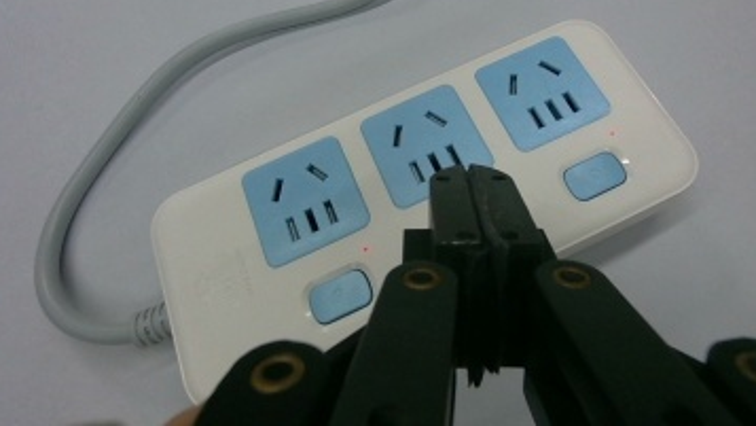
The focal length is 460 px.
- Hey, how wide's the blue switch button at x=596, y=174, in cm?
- 1.1 cm
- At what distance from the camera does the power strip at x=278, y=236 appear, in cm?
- 14.2 cm
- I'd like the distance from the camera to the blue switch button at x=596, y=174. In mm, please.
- 141 mm
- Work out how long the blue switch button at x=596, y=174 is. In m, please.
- 0.017 m
